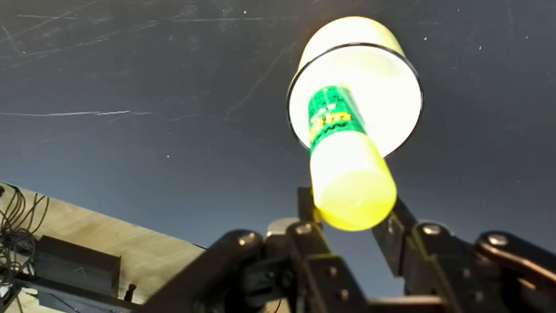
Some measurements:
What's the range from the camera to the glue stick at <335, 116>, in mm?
179 mm
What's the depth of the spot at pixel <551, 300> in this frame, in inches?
4.1 in
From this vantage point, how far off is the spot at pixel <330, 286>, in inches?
3.6 in
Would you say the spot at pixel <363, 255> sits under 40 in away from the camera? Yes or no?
yes
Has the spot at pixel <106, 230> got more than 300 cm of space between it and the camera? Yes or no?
no
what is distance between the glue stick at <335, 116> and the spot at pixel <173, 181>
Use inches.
12.5 in
